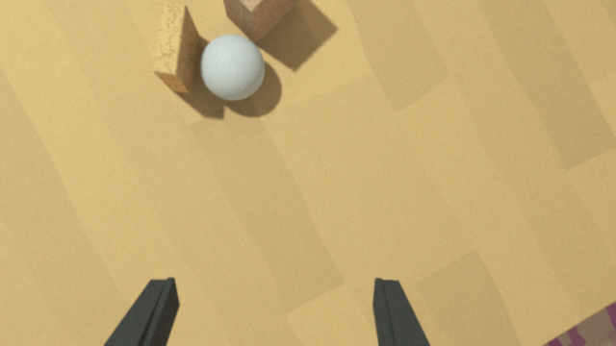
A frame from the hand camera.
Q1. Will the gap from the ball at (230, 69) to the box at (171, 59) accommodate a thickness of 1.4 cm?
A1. no

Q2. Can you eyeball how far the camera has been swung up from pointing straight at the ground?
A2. about 5 degrees

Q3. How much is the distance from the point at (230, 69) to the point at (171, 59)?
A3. about 3.6 cm

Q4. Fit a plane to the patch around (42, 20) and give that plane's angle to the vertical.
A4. about 90 degrees

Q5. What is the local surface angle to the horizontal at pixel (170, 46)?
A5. about 0 degrees

